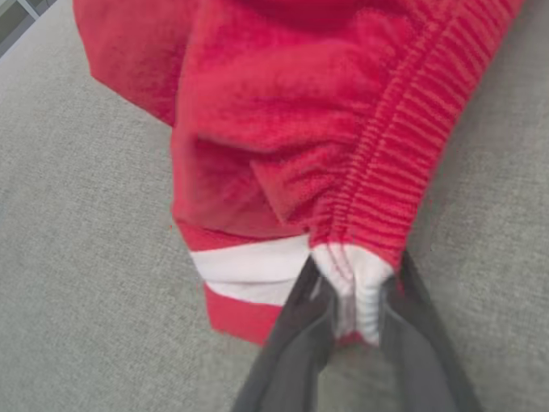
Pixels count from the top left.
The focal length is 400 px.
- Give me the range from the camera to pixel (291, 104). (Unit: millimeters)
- 87 millimeters.
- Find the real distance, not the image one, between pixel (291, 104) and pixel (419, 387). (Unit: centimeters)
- 6.0 centimeters.
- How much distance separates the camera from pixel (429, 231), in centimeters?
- 9.9 centimeters.
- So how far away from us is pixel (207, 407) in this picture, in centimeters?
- 11.9 centimeters.
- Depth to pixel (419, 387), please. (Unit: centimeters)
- 5.8 centimeters.
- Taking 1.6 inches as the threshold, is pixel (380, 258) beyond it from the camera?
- Yes.
